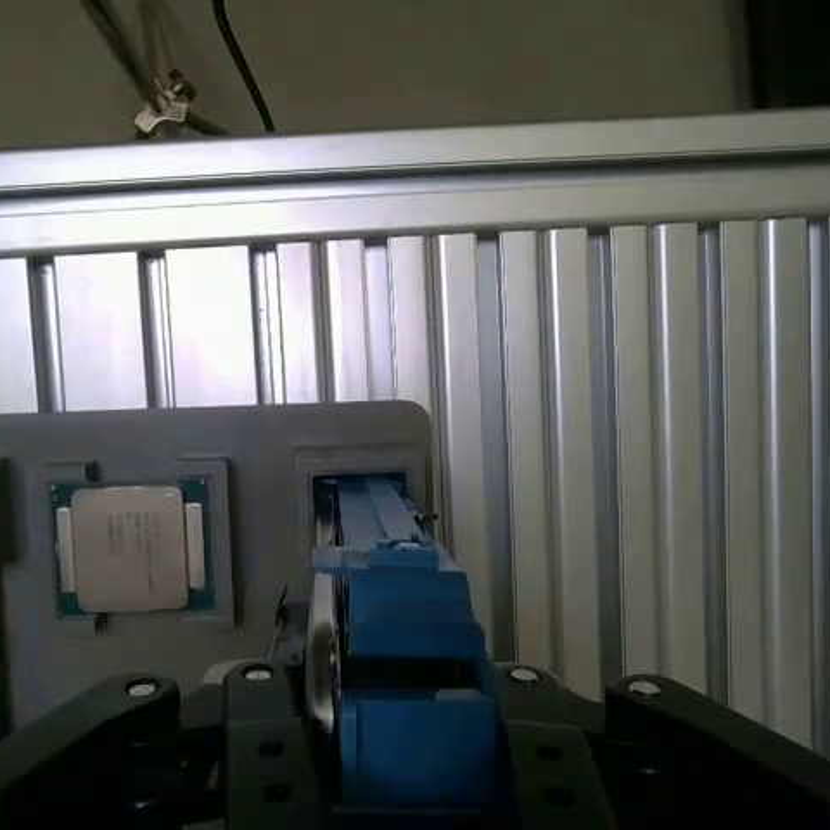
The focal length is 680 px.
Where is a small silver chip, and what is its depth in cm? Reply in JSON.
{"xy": [128, 528], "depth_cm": 22.2}
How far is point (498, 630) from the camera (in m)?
0.25
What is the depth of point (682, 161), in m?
0.24
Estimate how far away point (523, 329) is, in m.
0.24
